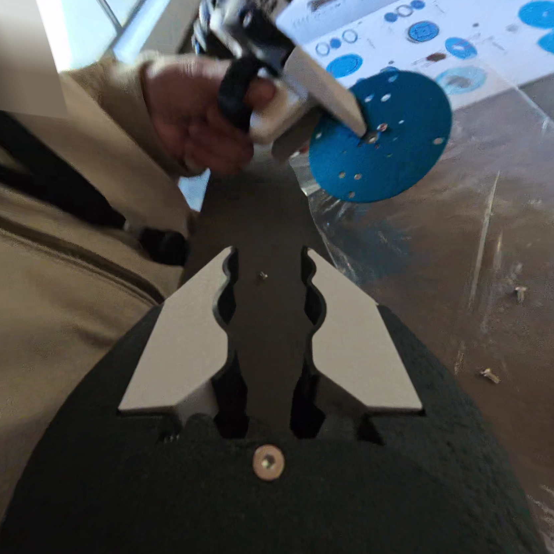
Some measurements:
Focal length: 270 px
1. What is the distance between the camera and the printed parts sheet at (471, 19), in cm?
Approximately 26.6 centimeters.
2. What is the distance between the camera and the table at (265, 222), in cm?
Approximately 22.9 centimeters.
3. What is the distance between the camera and the blue disc at (382, 136), in cm?
Approximately 15.7 centimeters.
